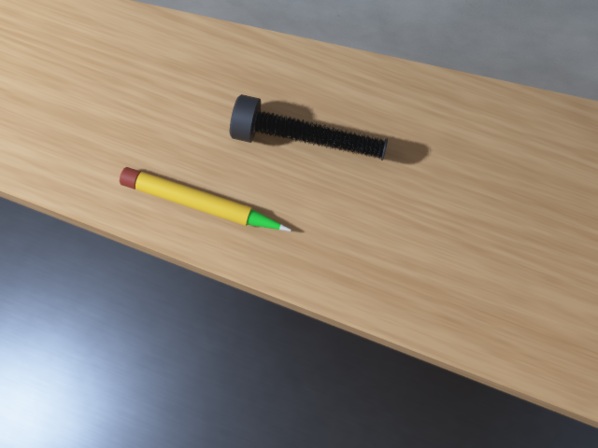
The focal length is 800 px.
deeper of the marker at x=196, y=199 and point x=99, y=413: point x=99, y=413
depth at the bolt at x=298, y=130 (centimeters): 53
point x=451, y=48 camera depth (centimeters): 54
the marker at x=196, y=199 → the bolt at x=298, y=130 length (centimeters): 8
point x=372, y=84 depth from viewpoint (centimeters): 56
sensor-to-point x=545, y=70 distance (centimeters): 54
